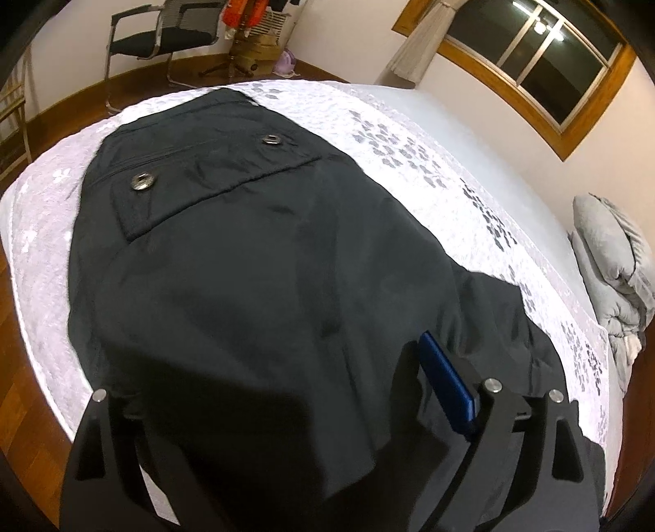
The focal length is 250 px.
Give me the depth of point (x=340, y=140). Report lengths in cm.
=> It's about 30.8 cm away.
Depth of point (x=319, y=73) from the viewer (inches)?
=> Its depth is about 72.0 in.
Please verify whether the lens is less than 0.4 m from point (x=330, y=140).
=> Yes.
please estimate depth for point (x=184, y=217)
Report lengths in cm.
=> I'd estimate 11.2 cm.
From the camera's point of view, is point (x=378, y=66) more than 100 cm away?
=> Yes.
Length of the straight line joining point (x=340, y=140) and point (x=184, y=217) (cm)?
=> It comes to 26.1 cm.
